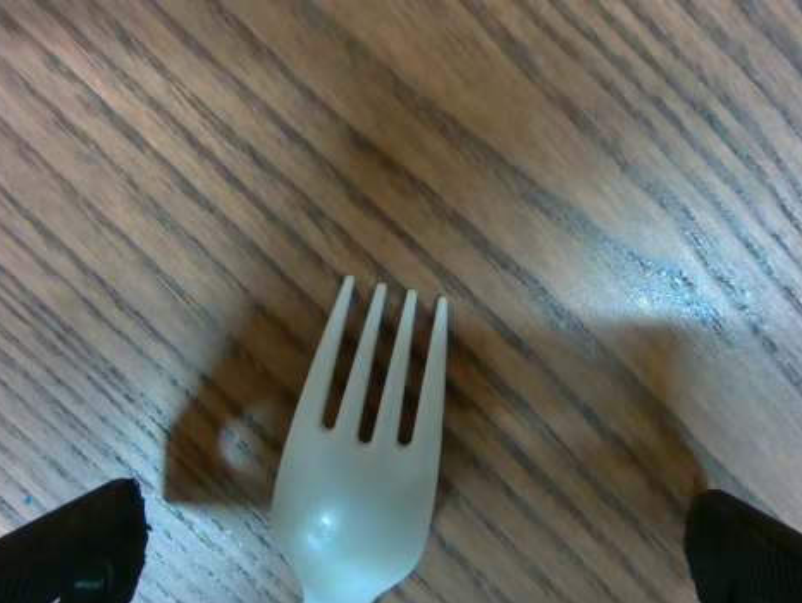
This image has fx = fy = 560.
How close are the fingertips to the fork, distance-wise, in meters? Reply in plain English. That's about 0.011 meters.
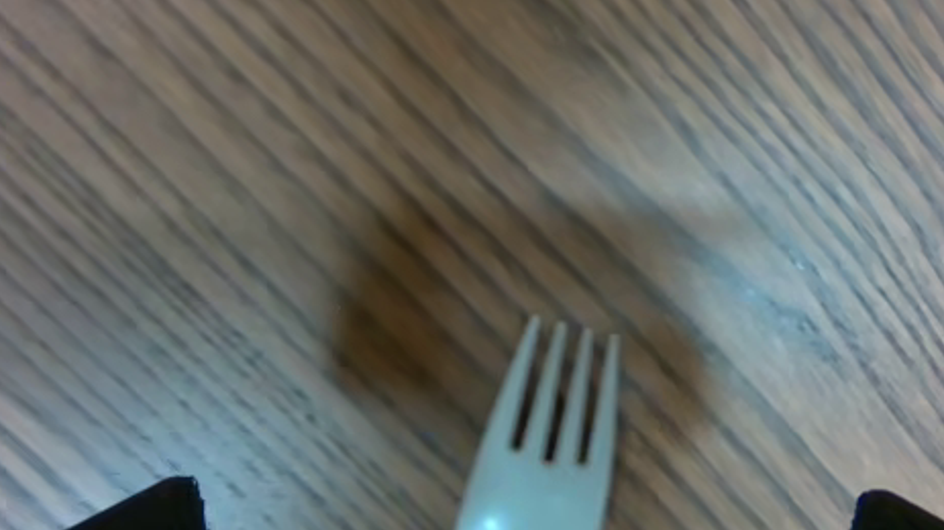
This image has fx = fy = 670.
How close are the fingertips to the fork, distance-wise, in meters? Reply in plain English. That's about 0.027 meters.
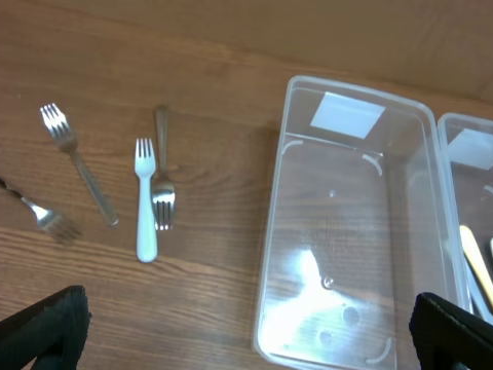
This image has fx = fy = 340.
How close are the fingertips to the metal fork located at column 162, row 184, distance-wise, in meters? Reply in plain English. That's about 0.339 meters.
